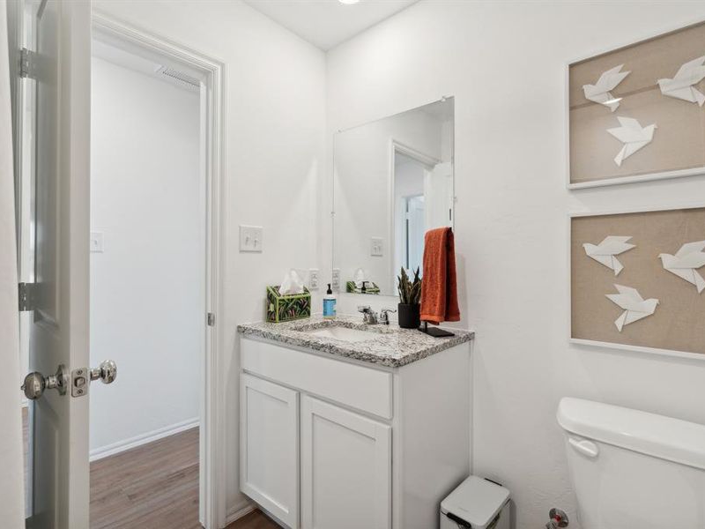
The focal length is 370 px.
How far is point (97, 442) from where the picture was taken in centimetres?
229

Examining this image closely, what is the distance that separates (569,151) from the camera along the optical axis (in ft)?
4.39

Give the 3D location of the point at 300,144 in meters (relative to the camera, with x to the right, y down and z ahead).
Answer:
(-0.29, -0.67, 2.10)

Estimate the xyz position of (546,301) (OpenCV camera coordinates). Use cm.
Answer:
(75, 14, 141)

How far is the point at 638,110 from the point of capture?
1204mm

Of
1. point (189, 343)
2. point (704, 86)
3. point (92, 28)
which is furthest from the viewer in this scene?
point (189, 343)

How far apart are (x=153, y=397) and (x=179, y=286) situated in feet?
2.45

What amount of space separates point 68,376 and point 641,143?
1687mm

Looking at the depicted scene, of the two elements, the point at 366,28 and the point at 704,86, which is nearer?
the point at 704,86

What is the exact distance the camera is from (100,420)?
231cm

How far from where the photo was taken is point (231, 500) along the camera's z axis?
1771mm

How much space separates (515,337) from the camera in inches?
58.2

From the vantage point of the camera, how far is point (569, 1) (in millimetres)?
1356

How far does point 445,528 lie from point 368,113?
1.90 m

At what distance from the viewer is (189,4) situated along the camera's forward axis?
5.44 feet

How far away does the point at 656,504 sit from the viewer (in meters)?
0.98

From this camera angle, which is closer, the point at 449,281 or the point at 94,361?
the point at 449,281

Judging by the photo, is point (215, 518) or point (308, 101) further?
point (308, 101)

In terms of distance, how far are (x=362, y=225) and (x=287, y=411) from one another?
1.02 metres

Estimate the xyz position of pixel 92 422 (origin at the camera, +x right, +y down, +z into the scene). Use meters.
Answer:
(-1.53, 0.93, 2.27)

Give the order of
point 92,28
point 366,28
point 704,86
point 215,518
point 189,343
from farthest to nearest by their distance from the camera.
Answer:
1. point 189,343
2. point 366,28
3. point 215,518
4. point 92,28
5. point 704,86

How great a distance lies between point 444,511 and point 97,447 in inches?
82.5

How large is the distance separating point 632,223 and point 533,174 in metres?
0.39
